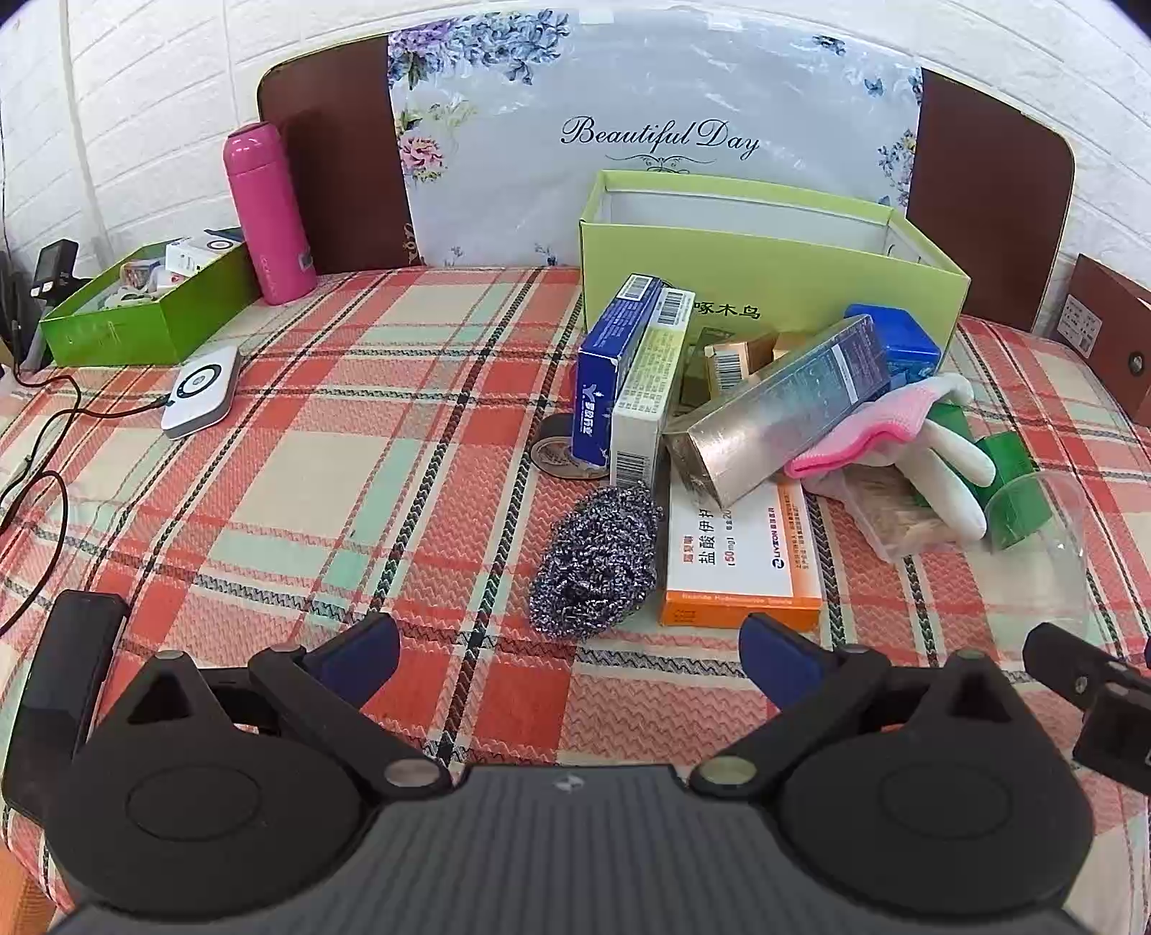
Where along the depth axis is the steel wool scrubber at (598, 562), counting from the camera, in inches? 7.9 inches
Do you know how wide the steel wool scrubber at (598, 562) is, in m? 0.044 meters
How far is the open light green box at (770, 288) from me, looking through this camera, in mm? 313 millimeters
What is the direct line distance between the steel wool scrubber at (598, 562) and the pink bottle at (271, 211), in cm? 47.0 centimeters
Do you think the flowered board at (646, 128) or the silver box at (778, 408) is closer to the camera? the silver box
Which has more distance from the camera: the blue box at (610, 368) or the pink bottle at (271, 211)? the pink bottle
